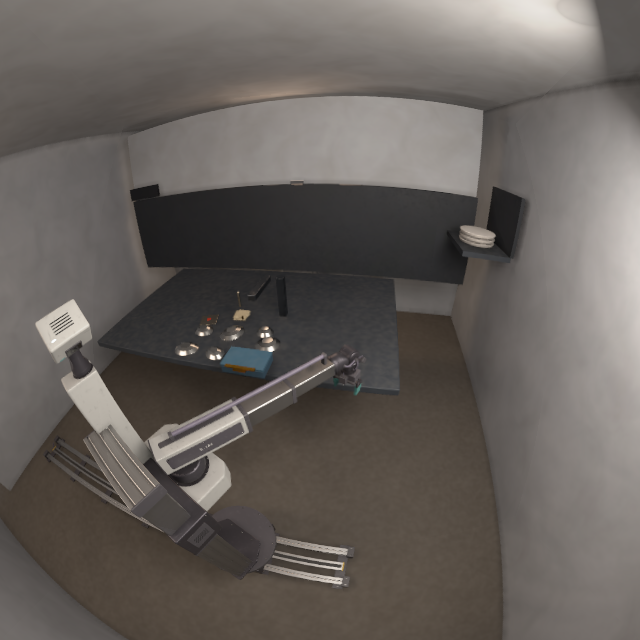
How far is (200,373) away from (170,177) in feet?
6.889

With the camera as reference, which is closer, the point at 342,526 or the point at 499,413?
the point at 342,526

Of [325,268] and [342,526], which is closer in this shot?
[342,526]

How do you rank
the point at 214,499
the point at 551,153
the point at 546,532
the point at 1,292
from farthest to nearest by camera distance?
the point at 1,292, the point at 551,153, the point at 546,532, the point at 214,499

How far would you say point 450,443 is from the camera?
2009mm

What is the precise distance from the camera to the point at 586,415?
88.2 cm

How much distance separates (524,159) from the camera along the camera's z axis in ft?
4.923

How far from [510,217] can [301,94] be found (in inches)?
85.11

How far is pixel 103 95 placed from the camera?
102.6 cm

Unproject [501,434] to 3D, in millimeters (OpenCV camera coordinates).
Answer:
(1337, 844, 1728)

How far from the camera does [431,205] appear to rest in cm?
222.8

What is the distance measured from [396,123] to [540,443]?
8.280 feet

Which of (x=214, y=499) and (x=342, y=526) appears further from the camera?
(x=342, y=526)

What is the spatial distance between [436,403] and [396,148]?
2.239 m

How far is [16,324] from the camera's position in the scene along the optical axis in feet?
5.087

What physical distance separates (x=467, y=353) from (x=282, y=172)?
2.568 meters

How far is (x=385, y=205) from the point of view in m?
2.316

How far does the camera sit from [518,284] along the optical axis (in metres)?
1.750

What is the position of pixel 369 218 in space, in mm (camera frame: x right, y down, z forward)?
(434, -890, 2409)

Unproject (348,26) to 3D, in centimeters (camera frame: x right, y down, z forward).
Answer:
(11.9, -122.5, 75.9)

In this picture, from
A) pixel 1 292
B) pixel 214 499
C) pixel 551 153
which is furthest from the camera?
pixel 1 292

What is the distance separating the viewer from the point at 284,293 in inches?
76.38

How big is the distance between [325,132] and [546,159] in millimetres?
1735
